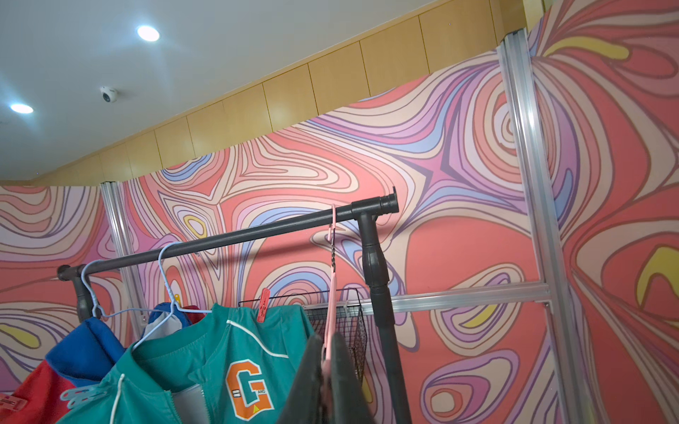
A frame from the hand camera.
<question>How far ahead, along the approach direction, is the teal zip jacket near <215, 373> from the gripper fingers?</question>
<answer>180 millimetres</answer>
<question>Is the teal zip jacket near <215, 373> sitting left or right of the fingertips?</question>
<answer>left</answer>
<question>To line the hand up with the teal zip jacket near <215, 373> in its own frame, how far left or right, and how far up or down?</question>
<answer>190 millimetres left / 316 millimetres down</answer>
